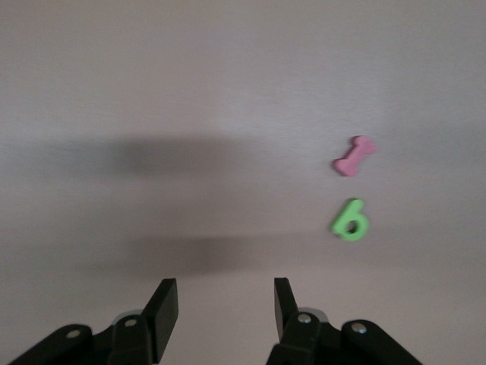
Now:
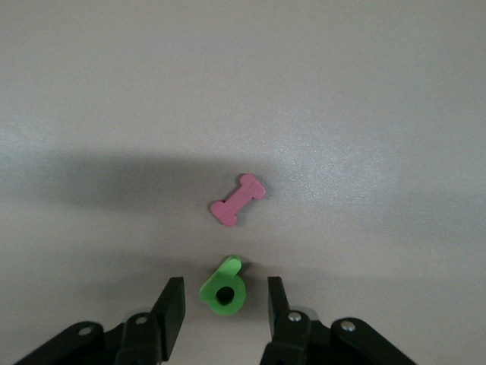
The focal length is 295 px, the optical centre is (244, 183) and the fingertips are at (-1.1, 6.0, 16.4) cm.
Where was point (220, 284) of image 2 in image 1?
[346, 219]
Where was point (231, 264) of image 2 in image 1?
[355, 203]
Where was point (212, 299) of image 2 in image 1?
[341, 231]
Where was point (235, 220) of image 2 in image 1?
[354, 172]
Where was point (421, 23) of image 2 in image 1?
out of view
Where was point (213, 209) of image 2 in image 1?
[336, 165]
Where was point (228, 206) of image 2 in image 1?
[348, 162]
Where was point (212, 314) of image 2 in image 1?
[341, 242]
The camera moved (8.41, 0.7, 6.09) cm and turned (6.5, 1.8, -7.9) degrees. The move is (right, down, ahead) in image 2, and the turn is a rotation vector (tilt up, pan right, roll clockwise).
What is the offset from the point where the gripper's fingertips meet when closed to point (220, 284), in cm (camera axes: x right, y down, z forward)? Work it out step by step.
In image 1: (346, 219)
Lens distortion: small
With the camera's turn undone = (346, 219) rotated by (-6.5, -1.8, 7.9) degrees = (330, 266)
Shift in x = 330 - 220 = 110 px
Pixels from centre = 330 - 244 = 86 px
Depth = (focal length · move right - pixels from centre · move ahead) / shift = (295 · 8.41 - 86 · 6.09) / 110 = (2480.95 - 523.74) / 110 = 1957.21 / 110 = 17.8 cm
Right of the camera = (x - centre x) · depth / focal length = (220 - 244) · 17.8 / 295 = -1.4 cm
Down from the camera = (y - centre y) · depth / focal length = (284 - 183) · 17.8 / 295 = 6.1 cm
From the fingertips = (right, down, depth) - fingertips = (-1.4, 6.1, 17.8) - (-1.1, 6.0, 16.4) = (-0.3, 0.1, 1.4) cm
Is that point where the fingertips would close? maybe
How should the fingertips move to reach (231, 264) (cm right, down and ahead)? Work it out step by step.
In image 1: (355, 203)
Lens distortion: small
With the camera's turn undone = (355, 203) rotated by (-6.5, -1.8, 7.9) degrees = (340, 251)
Shift in x = 340 - 231 = 109 px
Pixels from centre = 340 - 244 = 96 px
Depth = (focal length · move right - pixels from centre · move ahead) / shift = (295 · 8.41 - 96 · 6.09) / 109 = (2480.95 - 584.64) / 109 = 1896.31 / 109 = 17.4 cm
Right of the camera = (x - centre x) · depth / focal length = (231 - 244) · 17.4 / 295 = -0.8 cm
Down from the camera = (y - centre y) · depth / focal length = (264 - 183) · 17.4 / 295 = 4.8 cm
From the fingertips = (right, down, depth) - fingertips = (-0.8, 4.8, 17.4) - (-1.1, 6.0, 16.4) = (0.3, -1.2, 1.0) cm
Is that point where the fingertips would close? maybe
